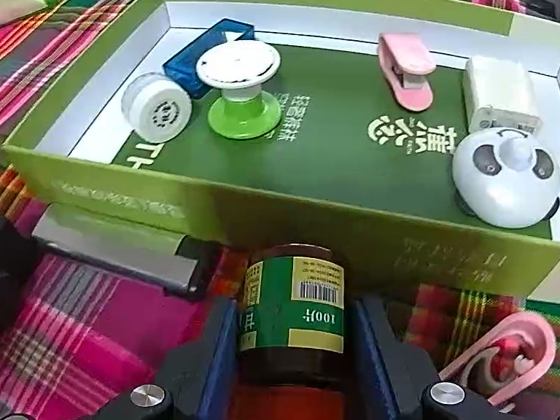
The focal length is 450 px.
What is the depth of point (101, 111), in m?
0.211
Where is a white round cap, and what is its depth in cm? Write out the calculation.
Location: (156, 109)
Endpoints: (132, 130), (178, 84)
Size in the image = sqrt((178 - 132)^2 + (130 - 84)^2) = 65 px
Real size: about 2.7 cm
Depth = focal length * real size / size in the image = 450 * 2.7 / 65 = 18.7 cm
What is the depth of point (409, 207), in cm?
16.7
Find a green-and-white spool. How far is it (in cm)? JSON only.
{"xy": [240, 87], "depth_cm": 16.9}
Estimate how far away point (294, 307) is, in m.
0.108
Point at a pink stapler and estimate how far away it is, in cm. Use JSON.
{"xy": [407, 69], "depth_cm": 18.3}
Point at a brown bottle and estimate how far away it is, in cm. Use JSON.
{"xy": [294, 321], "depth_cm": 10.6}
